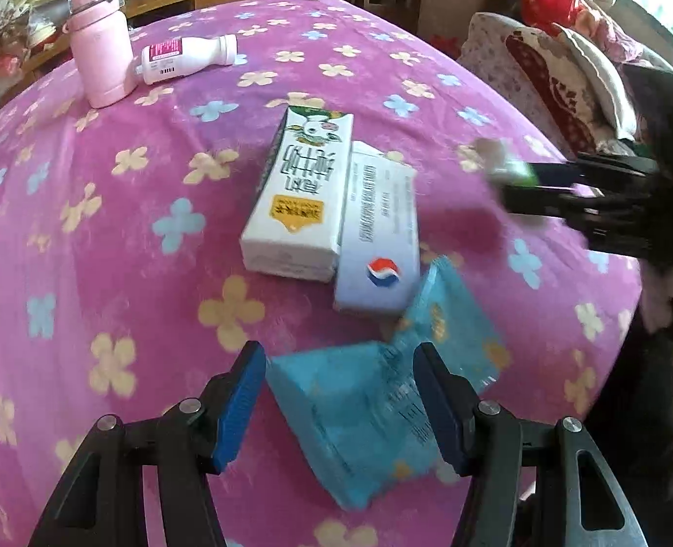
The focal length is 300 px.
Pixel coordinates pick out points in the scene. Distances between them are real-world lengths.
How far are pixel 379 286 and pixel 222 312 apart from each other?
3.44 inches

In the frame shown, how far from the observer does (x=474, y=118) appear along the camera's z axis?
292 millimetres

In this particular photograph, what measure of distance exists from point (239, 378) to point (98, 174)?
233 millimetres

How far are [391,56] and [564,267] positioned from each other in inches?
13.63

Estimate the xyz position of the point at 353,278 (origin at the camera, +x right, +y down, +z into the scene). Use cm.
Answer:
(0.9, 0.3, 15.8)

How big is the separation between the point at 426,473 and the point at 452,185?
0.211 metres

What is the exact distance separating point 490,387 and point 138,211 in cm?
26.4

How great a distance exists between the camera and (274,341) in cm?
15.7

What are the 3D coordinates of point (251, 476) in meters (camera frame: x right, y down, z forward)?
(-0.044, 0.103, 0.123)

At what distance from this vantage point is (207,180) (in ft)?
0.647

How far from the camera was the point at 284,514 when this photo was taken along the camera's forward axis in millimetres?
116

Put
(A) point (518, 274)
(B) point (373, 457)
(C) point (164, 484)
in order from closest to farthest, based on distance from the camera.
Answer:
(C) point (164, 484)
(B) point (373, 457)
(A) point (518, 274)

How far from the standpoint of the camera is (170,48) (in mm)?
218

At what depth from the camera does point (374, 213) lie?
17.8 centimetres

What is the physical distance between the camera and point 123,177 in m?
0.190

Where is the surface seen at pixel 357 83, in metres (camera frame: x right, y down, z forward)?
(0.022, -0.207, 0.283)

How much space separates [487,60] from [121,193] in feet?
3.571

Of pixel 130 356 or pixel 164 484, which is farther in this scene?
pixel 130 356

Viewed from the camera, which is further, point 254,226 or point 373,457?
point 254,226

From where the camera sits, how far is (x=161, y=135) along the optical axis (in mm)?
214

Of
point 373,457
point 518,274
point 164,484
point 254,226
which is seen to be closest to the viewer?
point 164,484

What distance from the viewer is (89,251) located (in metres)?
0.160

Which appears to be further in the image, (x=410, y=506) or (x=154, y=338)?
(x=154, y=338)
